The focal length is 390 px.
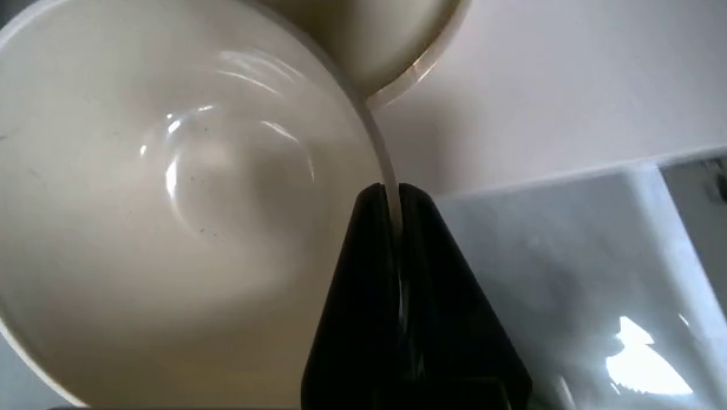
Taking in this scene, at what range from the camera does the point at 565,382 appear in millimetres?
561

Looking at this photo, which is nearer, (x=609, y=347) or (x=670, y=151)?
(x=670, y=151)

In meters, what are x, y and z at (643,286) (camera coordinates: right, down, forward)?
(0.384, 0.112, 0.521)

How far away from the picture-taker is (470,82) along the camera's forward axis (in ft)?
1.458

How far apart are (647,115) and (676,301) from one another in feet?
0.926

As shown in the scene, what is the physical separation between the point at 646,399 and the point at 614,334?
9.6 cm

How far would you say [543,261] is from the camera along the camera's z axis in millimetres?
563

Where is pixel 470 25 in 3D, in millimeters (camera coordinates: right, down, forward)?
(121, -204, 435)

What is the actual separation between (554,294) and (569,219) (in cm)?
11.4

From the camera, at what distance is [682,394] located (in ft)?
1.681

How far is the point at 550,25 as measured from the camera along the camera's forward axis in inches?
16.12

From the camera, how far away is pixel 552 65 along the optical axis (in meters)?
0.414

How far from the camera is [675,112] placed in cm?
38.2

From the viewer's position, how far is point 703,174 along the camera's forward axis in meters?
0.351

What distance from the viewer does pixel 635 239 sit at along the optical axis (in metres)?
0.521

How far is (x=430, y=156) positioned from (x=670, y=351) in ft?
1.394

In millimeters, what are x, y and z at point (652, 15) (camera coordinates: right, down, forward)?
(285, -187, 376)

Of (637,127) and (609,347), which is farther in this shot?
(609,347)

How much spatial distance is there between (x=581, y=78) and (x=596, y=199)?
203 millimetres

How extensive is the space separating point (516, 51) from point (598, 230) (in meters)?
0.285

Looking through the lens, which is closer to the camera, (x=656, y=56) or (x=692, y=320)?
(x=656, y=56)
